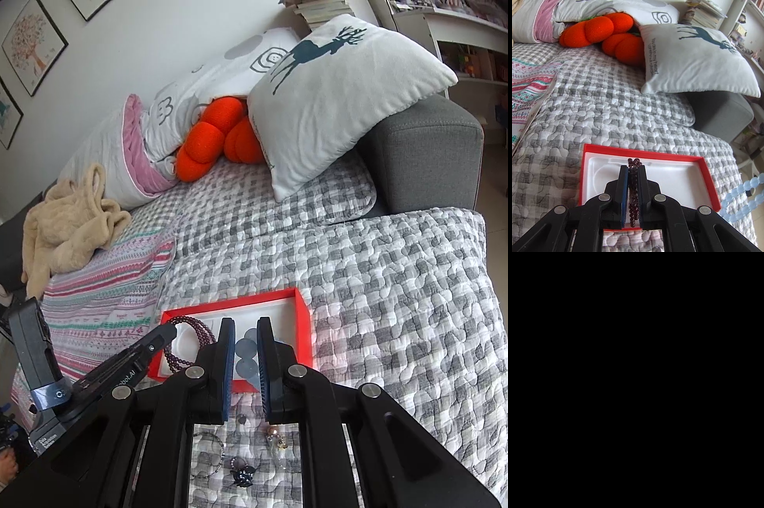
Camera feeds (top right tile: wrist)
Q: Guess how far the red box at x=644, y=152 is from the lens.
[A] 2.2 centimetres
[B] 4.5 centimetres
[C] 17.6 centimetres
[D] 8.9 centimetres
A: [C]
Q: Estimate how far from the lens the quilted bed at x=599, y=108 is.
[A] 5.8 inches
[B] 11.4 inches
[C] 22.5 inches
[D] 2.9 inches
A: [B]
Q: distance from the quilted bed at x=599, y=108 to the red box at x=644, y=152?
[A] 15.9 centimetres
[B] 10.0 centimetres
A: [A]
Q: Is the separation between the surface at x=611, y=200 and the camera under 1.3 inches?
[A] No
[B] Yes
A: [A]
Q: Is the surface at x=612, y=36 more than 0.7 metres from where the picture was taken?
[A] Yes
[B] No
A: [B]
